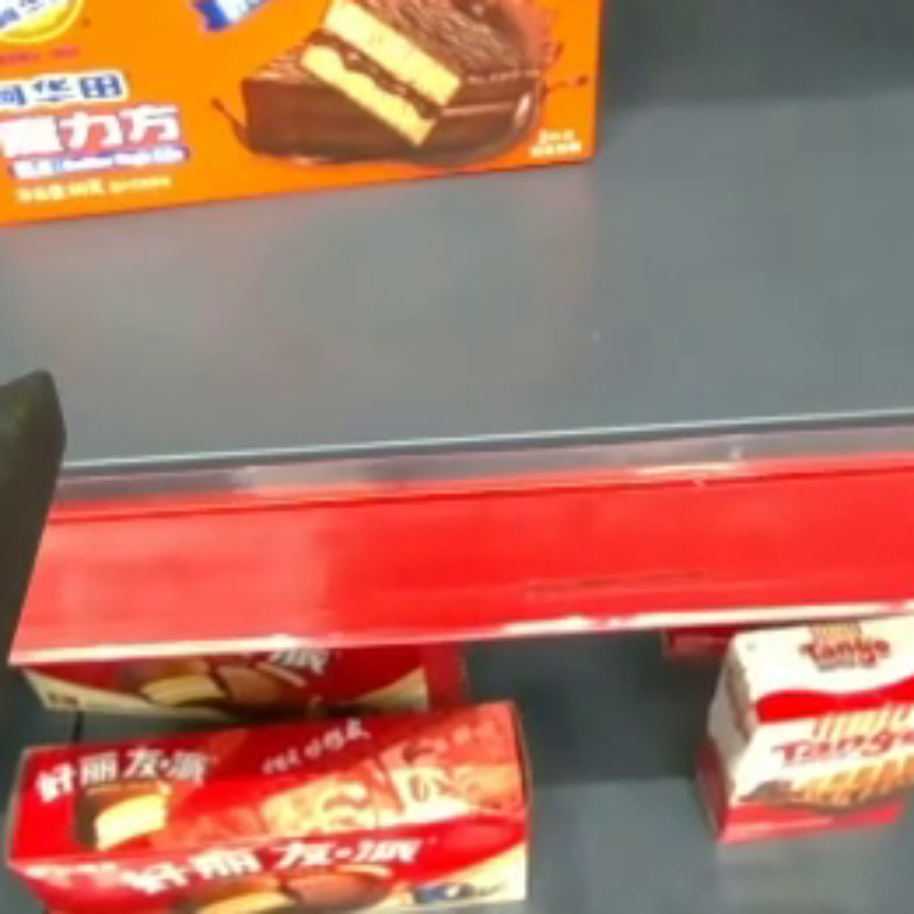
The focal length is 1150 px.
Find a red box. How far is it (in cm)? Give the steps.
Position in the image: (267, 821)
Endpoints: (7, 851), (526, 801)
Size in pixels = √((526 - 7)² + (851 - 801)²) = 521 px
Physical size ≈ 24.0 cm
Distance from the camera = focal length · physical size / size in pixels = 1150 · 24.0 / 521 = 53.0 cm
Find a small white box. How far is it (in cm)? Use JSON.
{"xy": [831, 712], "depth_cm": 52.9}
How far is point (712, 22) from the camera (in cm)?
37.7
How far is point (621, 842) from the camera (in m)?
0.622
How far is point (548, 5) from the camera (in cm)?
28.7
